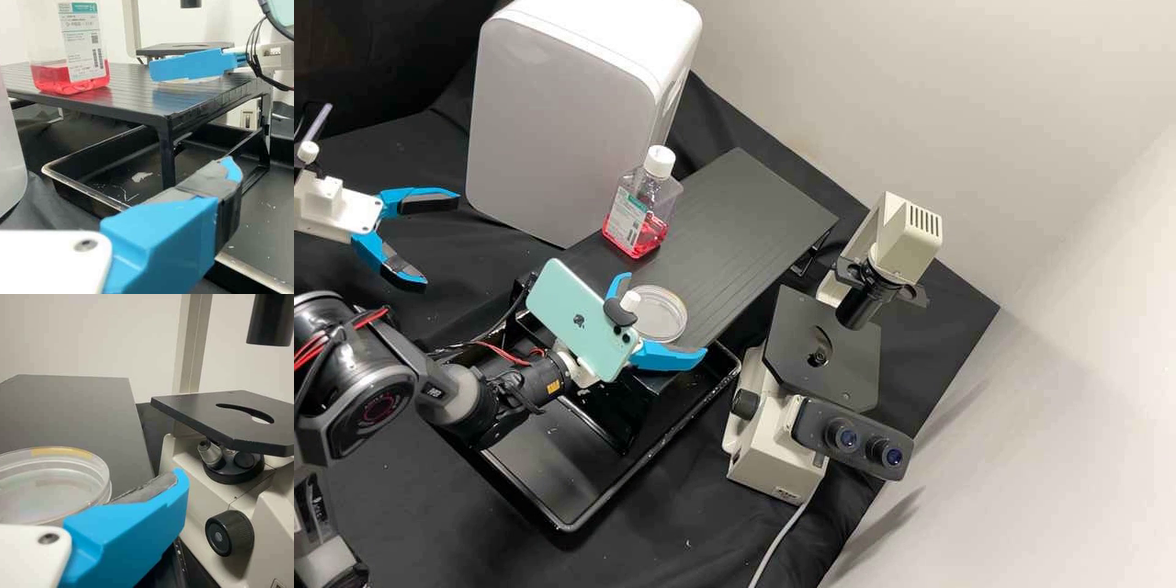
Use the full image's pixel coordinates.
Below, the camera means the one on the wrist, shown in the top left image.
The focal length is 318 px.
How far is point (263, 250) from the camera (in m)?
0.325
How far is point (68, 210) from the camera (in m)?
0.410
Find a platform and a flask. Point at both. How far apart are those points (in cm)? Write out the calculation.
Platform: at (127, 91), depth ≈ 37.0 cm
Flask: at (65, 30), depth ≈ 35.6 cm
Gap across the image ≈ 9.3 cm
Depth gap = 37.0 − 35.6 = 1.4 cm
Total distance = √(gap across the image² + depth gap²) = √(9.3² + 1.4²) = 9.4 cm
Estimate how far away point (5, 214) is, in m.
0.404
